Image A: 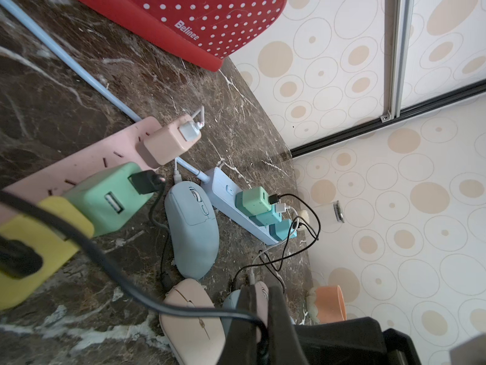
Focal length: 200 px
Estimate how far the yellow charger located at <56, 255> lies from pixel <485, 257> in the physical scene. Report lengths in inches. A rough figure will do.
36

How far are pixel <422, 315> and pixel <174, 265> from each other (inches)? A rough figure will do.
29

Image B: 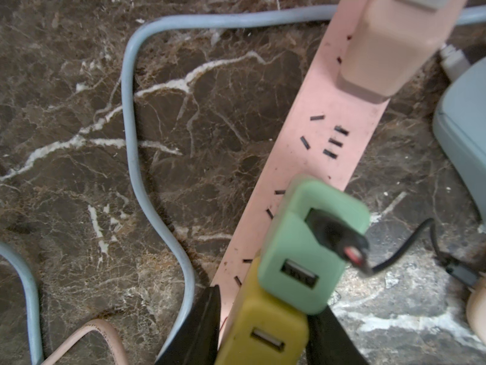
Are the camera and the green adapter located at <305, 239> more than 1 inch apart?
yes

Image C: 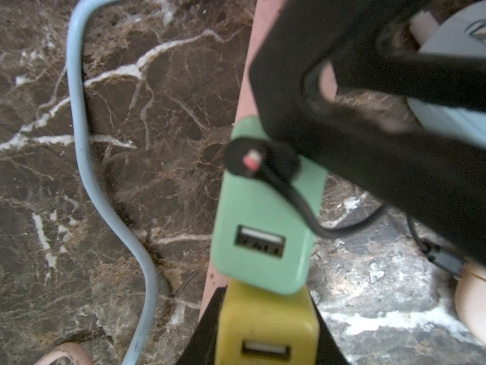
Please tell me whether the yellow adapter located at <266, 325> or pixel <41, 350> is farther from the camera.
pixel <41, 350>

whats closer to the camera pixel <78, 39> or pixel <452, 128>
pixel <452, 128>

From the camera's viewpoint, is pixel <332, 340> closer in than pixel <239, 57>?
yes

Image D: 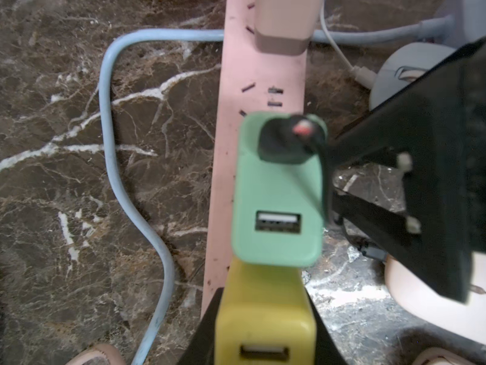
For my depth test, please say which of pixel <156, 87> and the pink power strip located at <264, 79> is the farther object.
pixel <156, 87>

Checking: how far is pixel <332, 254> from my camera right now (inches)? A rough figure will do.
6

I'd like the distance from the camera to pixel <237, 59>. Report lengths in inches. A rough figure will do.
5

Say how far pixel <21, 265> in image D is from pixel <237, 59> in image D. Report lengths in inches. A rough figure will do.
9

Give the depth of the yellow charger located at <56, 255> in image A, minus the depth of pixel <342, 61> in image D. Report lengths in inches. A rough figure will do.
-2

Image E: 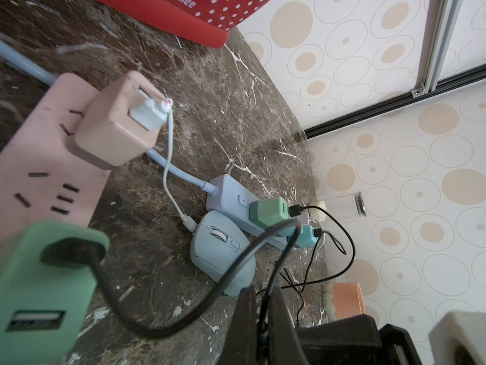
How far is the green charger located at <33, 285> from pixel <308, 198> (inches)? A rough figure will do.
25

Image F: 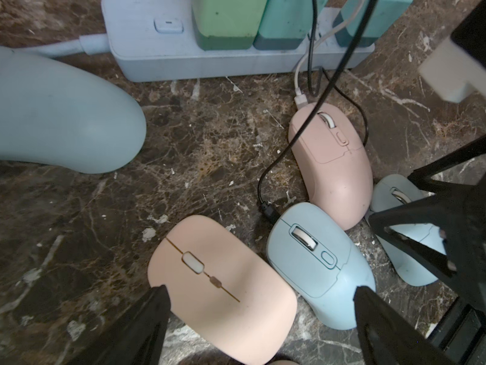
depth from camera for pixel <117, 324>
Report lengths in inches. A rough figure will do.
3

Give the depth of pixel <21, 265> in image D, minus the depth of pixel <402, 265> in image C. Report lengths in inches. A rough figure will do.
3

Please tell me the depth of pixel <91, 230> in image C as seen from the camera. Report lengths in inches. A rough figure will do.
6

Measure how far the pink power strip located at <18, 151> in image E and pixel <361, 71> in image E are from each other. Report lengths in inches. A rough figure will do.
30

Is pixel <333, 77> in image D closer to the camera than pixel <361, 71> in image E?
yes

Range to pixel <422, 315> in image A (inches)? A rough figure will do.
22

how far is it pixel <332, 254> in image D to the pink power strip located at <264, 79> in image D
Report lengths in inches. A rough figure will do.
5

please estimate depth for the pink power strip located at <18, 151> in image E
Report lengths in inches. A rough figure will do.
4

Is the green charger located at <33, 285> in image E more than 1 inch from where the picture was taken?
yes

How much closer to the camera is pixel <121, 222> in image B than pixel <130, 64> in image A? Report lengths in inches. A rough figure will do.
3

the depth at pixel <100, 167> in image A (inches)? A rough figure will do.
7

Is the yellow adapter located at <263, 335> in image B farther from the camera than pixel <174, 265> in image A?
no

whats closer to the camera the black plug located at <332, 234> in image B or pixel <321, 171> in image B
black plug located at <332, 234> in image B

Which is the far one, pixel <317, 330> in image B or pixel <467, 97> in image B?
pixel <467, 97> in image B

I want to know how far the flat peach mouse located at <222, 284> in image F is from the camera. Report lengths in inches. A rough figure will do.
5

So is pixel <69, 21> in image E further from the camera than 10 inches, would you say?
no

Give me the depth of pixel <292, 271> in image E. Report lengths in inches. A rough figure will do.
16

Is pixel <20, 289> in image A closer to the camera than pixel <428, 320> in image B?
yes

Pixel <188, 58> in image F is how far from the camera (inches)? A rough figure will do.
6

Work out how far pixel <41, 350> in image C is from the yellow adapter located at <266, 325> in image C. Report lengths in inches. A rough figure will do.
8

